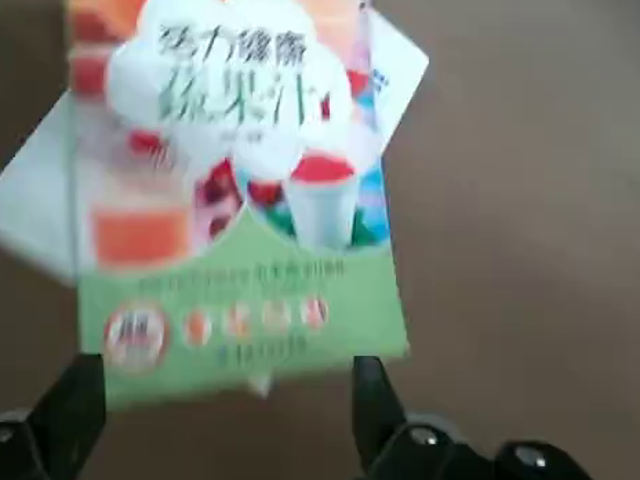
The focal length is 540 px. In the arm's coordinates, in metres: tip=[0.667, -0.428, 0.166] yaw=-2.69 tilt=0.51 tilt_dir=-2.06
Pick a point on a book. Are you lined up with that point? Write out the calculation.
Book: pixel (232, 225)
Spot straight below the gripper: (152, 339)
Gap right in the picture ≈ 0.040 m
Gap up in the picture ≈ 0.056 m
Picture right, in the arm's axes = (cos(yaw), sin(yaw)) = (cos(-2.69), sin(-2.69)) = (-0.900, -0.436)
Picture up, in the arm's axes = (-sin(yaw), cos(yaw)) = (0.436, -0.900)
Move = gap right × picture right + gap up × picture up = 0.040 × (-0.900, -0.436) + 0.056 × (0.436, -0.900) = (-0.012, -0.068) m
Target = tip + move = (0.667, -0.428) + (-0.012, -0.068) = (0.655, -0.496) m
Distance to move = √((-0.012)² + (-0.068)²) = 0.069 m
Lined up (within 0.02 m)? 0.069 ≥ 0.02, so no
